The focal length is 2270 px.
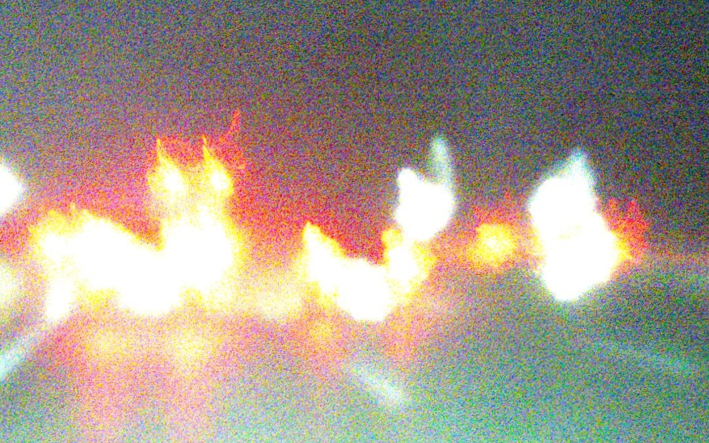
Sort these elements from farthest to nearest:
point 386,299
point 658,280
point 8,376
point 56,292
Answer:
point 658,280 → point 386,299 → point 56,292 → point 8,376

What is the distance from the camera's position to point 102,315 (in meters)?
32.7

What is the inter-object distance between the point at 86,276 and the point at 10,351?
296 inches

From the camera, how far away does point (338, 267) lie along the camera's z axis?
37.4m

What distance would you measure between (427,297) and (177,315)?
6027mm

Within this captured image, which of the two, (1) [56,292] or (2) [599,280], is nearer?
(1) [56,292]

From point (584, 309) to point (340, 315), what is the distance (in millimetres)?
34302

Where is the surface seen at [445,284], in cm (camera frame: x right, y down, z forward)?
(149, 102, 3727)

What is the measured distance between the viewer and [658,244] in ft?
231

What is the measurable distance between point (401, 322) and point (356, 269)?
3.71 feet

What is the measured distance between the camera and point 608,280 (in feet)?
231

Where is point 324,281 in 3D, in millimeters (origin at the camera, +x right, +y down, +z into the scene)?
(-492, 985, 37319)

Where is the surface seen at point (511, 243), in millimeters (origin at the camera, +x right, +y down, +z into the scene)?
(5432, 764, 79106)

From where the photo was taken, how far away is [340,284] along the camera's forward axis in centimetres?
3719

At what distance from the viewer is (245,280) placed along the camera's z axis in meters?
33.0

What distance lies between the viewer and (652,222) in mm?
70461

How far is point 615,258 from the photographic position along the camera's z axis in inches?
2777

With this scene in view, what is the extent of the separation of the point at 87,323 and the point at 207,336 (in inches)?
68.9

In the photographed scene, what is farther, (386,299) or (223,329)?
(386,299)

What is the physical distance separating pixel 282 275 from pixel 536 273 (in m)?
38.3

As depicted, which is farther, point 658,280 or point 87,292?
point 658,280

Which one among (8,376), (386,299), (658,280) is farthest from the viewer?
(658,280)

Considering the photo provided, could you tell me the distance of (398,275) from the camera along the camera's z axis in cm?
3730
